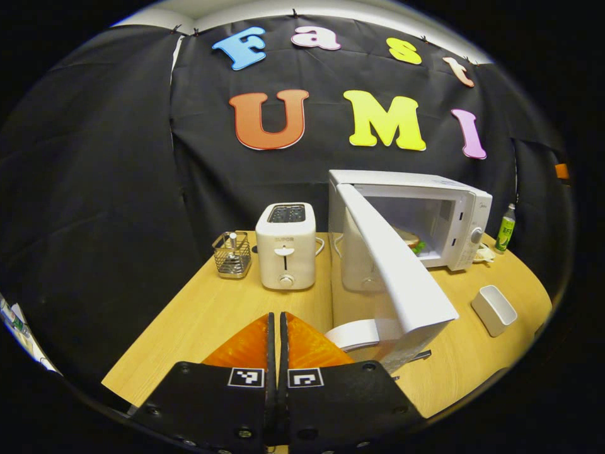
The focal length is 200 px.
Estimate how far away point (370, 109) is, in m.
0.614
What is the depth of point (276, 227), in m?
0.375
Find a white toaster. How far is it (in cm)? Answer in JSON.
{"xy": [285, 226], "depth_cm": 38.0}
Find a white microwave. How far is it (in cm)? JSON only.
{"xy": [394, 311], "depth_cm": 8.7}
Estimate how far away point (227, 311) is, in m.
0.357
